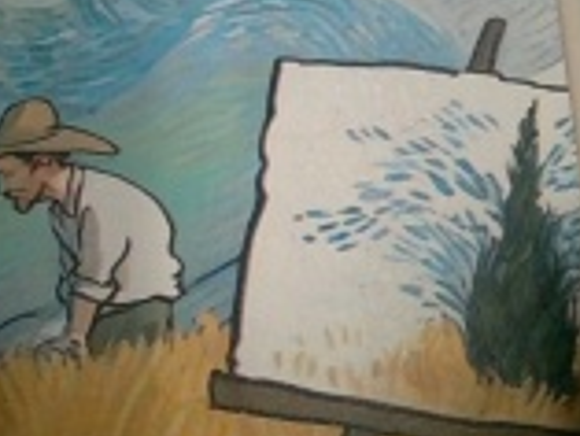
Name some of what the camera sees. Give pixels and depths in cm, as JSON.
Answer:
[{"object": "case", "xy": [271, 286], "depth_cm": 8.1}]

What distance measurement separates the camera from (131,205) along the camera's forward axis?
82 millimetres

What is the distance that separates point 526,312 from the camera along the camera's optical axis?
83mm

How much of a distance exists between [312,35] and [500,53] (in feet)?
0.066

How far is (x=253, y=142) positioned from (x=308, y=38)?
0.013m

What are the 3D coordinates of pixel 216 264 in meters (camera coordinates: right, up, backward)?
(-0.008, -0.005, -0.081)

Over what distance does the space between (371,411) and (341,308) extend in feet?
0.033

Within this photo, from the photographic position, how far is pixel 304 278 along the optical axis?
0.269 feet

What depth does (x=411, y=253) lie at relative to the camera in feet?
0.273

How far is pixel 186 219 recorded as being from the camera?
0.082 m

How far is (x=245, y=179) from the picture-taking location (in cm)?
8.3

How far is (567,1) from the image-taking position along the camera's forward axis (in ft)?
0.297

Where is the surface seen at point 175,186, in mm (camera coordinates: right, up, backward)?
(-12, 3, -83)

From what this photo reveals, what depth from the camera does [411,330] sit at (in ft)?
0.268

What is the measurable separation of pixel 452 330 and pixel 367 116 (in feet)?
0.077
